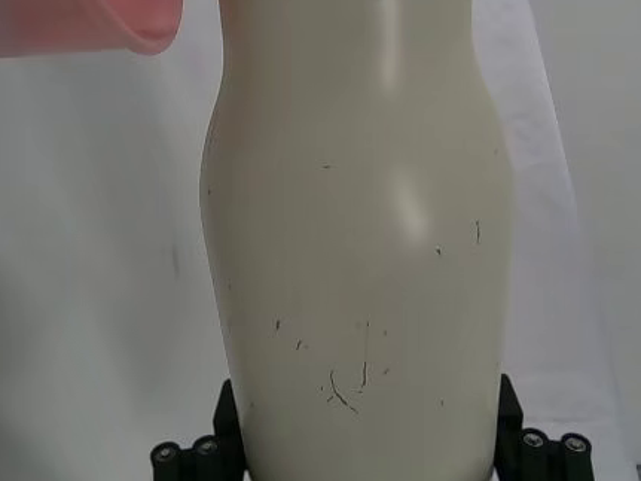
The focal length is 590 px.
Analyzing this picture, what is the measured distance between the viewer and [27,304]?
0.675 ft

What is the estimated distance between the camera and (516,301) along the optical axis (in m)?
0.528

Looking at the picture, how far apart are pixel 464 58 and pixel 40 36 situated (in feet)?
0.247

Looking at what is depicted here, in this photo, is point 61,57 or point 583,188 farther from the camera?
point 583,188

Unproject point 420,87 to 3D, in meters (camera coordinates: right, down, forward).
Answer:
(0.017, -0.026, 0.098)

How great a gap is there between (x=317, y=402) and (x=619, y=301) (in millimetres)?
616

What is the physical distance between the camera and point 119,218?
282 millimetres

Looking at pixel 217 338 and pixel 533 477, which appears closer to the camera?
pixel 533 477

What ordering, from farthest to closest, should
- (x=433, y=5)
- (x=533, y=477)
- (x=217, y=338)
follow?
(x=217, y=338), (x=533, y=477), (x=433, y=5)

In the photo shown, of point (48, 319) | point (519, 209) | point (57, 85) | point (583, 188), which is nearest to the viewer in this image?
point (48, 319)

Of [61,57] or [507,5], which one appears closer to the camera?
[61,57]

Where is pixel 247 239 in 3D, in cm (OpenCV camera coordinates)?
(-1.4, 0.0, 11.1)

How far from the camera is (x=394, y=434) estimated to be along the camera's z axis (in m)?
0.128

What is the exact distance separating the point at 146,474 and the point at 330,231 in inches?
8.56

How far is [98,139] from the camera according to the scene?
27.1 cm

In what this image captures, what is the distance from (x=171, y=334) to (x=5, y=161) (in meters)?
0.149

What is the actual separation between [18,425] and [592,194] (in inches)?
23.76

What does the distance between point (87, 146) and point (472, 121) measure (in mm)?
203

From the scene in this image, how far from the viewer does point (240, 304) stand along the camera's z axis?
0.121 meters

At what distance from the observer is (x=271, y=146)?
0.103 m

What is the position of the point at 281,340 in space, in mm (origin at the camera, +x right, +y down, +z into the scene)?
(-8, 20, 120)

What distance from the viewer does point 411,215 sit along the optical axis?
104mm

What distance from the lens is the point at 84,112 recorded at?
26.0 cm
